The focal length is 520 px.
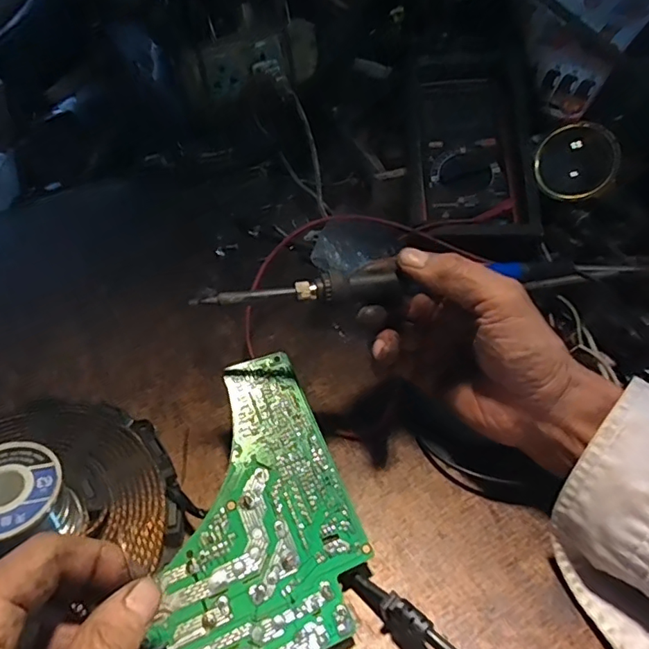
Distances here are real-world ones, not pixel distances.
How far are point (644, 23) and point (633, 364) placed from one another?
424 millimetres

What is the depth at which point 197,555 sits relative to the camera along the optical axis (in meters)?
0.27

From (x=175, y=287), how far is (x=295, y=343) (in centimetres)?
12.5

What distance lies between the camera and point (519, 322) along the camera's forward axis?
271 mm

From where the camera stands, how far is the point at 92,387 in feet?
1.28

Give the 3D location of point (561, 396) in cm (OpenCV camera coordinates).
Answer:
(12.6, 3.8, 27.8)

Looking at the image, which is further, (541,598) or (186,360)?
(186,360)

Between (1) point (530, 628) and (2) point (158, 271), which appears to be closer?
(1) point (530, 628)

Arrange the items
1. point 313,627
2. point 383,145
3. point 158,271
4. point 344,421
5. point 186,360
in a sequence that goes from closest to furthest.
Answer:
1. point 313,627
2. point 344,421
3. point 186,360
4. point 158,271
5. point 383,145

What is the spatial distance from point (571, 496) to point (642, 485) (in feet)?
0.11

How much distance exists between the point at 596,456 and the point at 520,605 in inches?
3.68

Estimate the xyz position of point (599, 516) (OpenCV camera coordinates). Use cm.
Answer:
(13.9, 9.7, 26.5)

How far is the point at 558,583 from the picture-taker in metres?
0.29

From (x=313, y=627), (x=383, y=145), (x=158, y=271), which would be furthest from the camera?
(x=383, y=145)

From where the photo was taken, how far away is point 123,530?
0.30 meters

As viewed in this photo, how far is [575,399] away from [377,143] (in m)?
0.38

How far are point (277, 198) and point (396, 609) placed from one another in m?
0.42

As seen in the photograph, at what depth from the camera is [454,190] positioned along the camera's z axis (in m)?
0.47

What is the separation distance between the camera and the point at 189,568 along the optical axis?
268mm

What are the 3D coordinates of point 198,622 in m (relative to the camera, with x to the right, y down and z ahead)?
(-0.062, 0.146, 0.256)

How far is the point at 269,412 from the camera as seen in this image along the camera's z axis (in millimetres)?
318

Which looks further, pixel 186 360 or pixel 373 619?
pixel 186 360

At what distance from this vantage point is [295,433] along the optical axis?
0.32 meters
